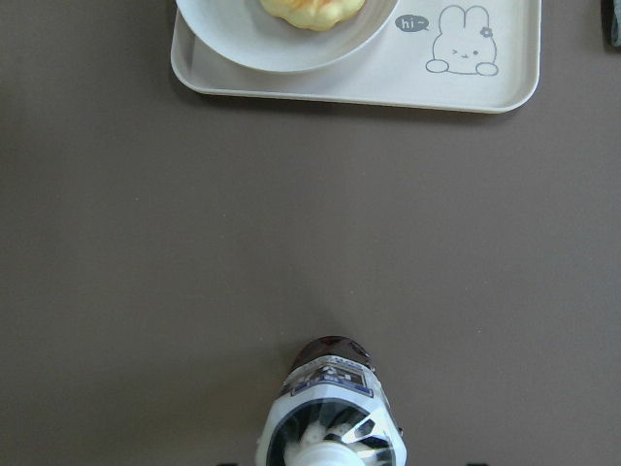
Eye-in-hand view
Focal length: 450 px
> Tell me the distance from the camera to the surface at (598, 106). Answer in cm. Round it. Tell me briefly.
37 centimeters.
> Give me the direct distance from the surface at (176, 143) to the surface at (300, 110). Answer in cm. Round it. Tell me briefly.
Estimated: 11 centimeters.
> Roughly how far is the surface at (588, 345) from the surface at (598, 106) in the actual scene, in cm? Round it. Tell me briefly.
Looks like 19 centimeters.
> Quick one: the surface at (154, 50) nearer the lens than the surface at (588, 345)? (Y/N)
N
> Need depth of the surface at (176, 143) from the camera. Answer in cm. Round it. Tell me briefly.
Roughly 39 centimeters from the viewpoint.
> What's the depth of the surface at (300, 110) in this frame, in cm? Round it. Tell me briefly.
I'd estimate 38 centimeters.
